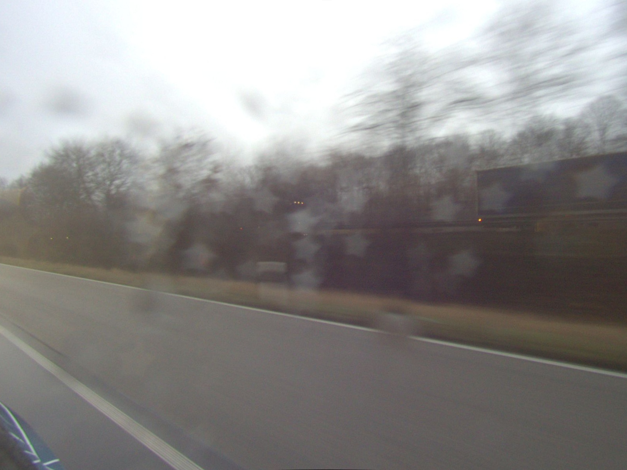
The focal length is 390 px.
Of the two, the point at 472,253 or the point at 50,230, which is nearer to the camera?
the point at 472,253

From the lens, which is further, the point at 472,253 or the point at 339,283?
the point at 339,283

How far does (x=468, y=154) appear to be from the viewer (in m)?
15.9

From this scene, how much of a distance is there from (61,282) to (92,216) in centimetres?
1730

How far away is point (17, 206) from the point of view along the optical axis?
51.9 meters

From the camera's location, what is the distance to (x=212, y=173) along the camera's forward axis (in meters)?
21.8

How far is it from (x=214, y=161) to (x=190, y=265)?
6430 millimetres

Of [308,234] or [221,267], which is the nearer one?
[308,234]

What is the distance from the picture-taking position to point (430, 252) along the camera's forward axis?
11460 mm

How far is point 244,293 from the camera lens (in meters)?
11.1

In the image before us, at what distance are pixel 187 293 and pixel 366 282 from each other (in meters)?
5.49

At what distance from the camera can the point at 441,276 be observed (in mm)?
10463

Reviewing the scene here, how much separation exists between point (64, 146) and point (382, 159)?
37.3m

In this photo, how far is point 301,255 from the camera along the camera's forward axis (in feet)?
46.0

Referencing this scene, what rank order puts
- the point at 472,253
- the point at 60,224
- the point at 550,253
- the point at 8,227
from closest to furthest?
the point at 550,253
the point at 472,253
the point at 60,224
the point at 8,227

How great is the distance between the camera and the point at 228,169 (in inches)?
977

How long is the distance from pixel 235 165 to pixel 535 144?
54.8 ft

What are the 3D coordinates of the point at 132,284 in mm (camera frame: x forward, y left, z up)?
(13529, 6110, -1627)

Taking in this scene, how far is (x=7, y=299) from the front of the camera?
10679 millimetres

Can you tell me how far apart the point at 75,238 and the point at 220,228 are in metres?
16.8

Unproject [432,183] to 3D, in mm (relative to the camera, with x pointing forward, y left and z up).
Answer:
(13288, -4086, 1724)

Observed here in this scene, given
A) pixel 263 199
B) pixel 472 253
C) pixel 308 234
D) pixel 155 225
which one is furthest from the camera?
pixel 155 225

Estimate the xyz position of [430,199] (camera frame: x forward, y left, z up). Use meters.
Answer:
(12.18, -3.69, 1.08)
